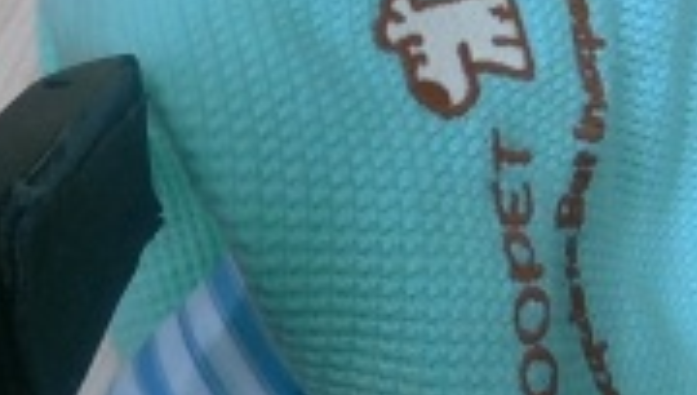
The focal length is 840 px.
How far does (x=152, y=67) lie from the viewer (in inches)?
4.20

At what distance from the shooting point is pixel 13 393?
0.08m

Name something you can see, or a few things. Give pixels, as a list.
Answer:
- cloth (439, 296)

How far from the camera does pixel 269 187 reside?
0.10 metres

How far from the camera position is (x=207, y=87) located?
0.10 meters

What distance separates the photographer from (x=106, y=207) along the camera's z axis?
0.302 feet

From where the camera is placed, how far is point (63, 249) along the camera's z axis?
82mm
